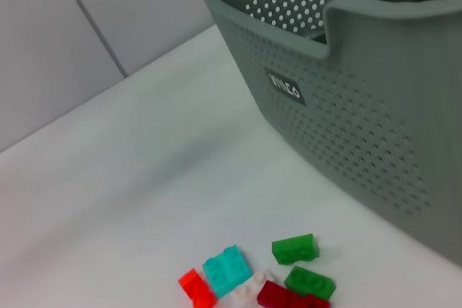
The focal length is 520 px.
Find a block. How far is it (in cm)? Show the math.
Pixel: (296, 250)
Edges: (274, 255), (318, 245)
Size in pixels = sqrt((318 - 274)^2 + (255 - 245)^2) = 45 px
Physical size: about 3.3 cm
Distance = focal length * physical size / size in pixels = 520 * 3.3 / 45 = 38.1 cm
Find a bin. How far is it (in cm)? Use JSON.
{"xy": [365, 118], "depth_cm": 29.8}
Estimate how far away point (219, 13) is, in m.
0.42
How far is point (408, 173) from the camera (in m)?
0.30
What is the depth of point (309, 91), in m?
0.35
